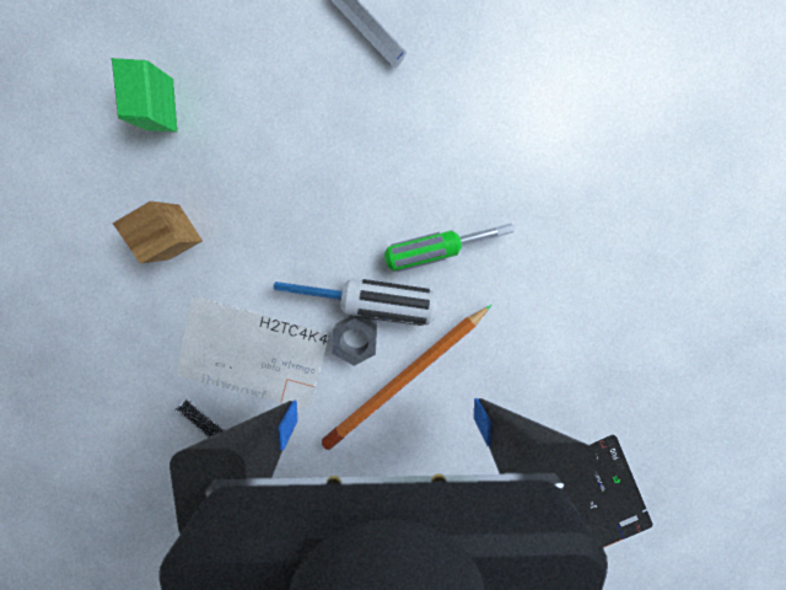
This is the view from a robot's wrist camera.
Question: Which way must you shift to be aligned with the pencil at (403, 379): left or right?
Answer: right

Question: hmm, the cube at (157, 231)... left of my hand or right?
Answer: left

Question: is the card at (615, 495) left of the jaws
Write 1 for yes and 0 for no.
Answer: 0

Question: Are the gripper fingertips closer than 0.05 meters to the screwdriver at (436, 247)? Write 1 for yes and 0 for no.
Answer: 0

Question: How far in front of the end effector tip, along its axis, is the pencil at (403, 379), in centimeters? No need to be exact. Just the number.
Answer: 3

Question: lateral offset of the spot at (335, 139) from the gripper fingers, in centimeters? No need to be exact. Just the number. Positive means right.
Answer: -3

